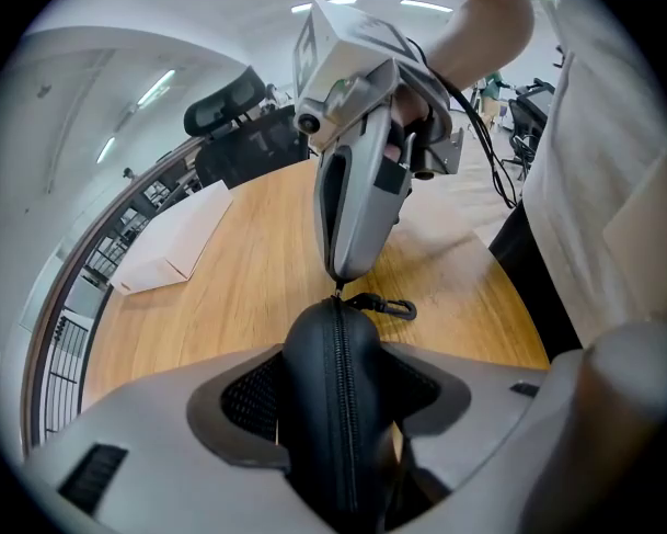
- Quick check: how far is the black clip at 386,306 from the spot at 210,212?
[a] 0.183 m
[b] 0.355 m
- [b] 0.355 m
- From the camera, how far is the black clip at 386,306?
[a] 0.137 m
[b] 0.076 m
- [a] 0.137 m
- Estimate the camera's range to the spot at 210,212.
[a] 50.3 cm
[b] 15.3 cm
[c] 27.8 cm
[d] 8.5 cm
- [c] 27.8 cm
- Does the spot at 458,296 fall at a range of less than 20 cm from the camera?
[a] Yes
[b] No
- [a] Yes
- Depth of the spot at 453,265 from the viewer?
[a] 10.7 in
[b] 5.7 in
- [b] 5.7 in
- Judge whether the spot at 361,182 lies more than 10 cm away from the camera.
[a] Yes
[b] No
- [b] No
